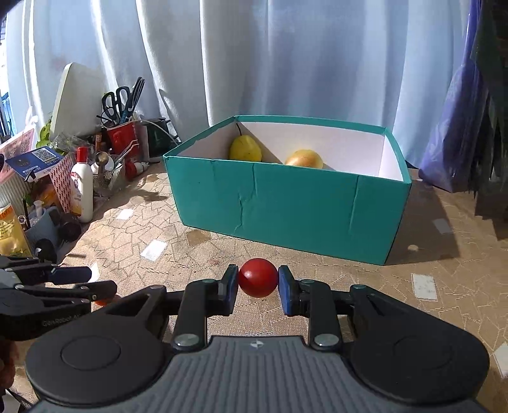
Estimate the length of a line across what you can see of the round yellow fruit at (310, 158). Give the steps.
Physical size ≈ 5.6 cm
Edges: (289, 156), (322, 160)
Size in the image = √((322 - 289)² + (160 - 156)²) = 33 px
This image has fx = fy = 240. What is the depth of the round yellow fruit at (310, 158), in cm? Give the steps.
Depth = focal length · physical size / size in the image = 240 · 5.6 / 33 = 40.7 cm
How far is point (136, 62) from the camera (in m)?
0.524
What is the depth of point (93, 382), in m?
0.033
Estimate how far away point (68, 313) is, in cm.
11.7
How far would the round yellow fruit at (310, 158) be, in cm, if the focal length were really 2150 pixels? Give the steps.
Depth = focal length · physical size / size in the image = 2150 · 5.6 / 33 = 364.8 cm
